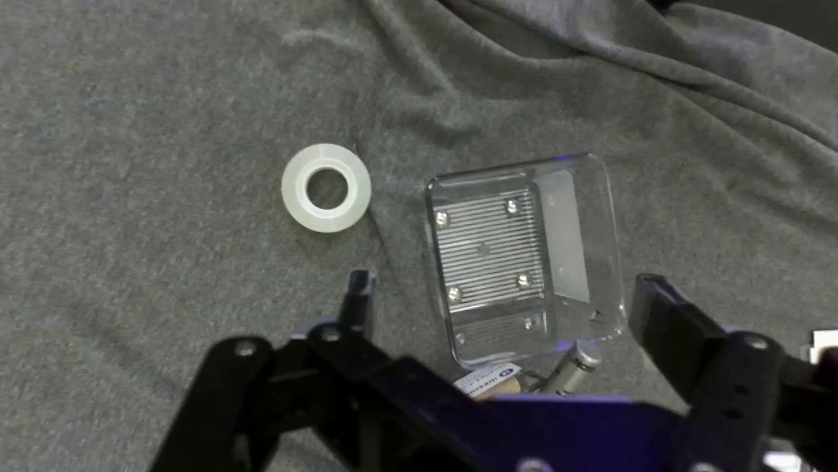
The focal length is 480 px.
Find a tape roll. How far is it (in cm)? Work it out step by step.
Position in the image: (324, 156)
Endpoints: (281, 188), (370, 188)
Size in pixels = 370 - 281 = 89 px
Real size ≈ 5.3 cm
Distance from the camera = focal length × real size / size in pixels = 480 × 5.3 / 89 = 28.6 cm
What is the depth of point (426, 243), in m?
0.32
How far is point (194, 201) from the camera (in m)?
0.29
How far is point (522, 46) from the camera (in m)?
0.33
